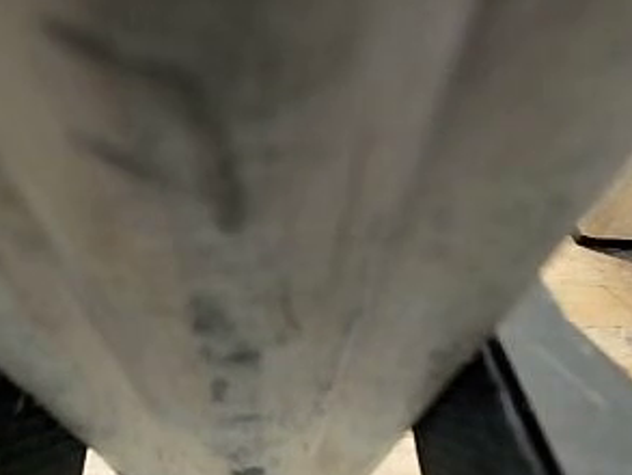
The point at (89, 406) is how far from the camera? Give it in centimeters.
6.8 cm
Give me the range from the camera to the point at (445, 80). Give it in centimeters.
3.8 cm
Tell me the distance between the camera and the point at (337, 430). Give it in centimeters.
7.4 cm
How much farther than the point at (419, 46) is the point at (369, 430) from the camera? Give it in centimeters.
4.1 cm
